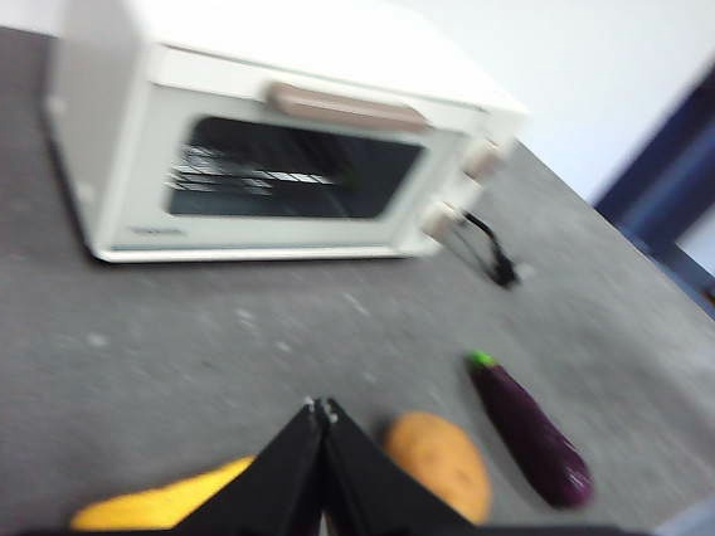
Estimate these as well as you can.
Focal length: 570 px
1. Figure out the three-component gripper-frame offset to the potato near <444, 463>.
right 8 centimetres, then down 17 centimetres, then forward 22 centimetres
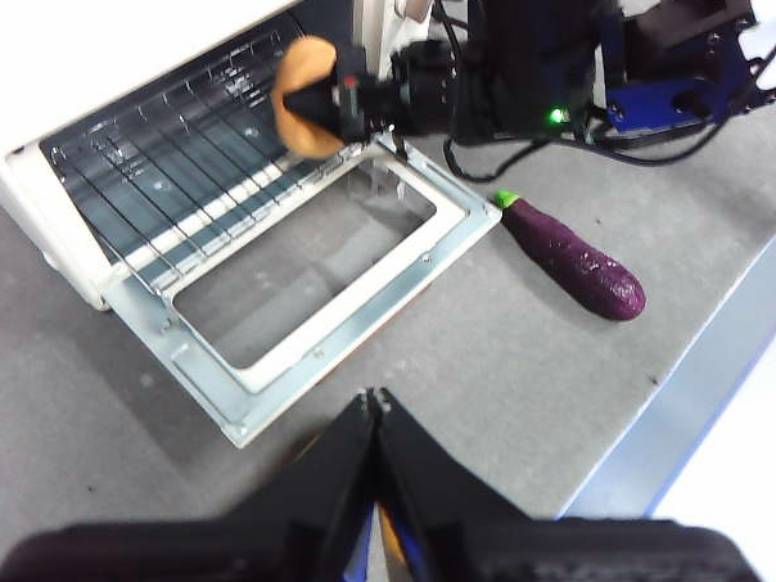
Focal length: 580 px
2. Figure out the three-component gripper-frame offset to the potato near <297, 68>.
left 6 centimetres, then up 7 centimetres, then forward 35 centimetres
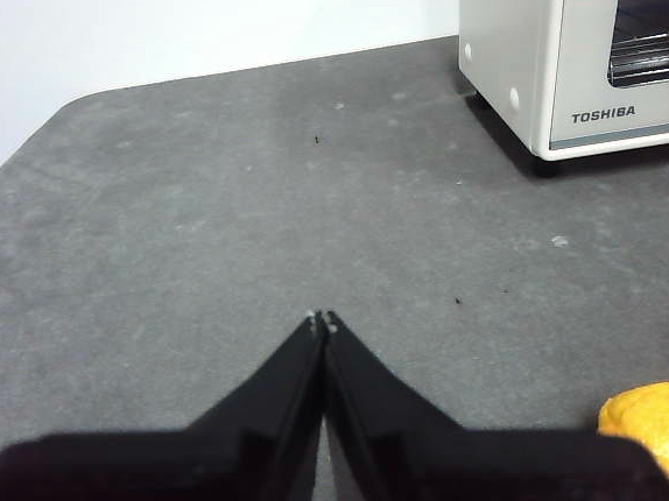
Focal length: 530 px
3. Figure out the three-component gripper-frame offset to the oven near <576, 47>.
right 15 centimetres, then up 6 centimetres, then forward 24 centimetres
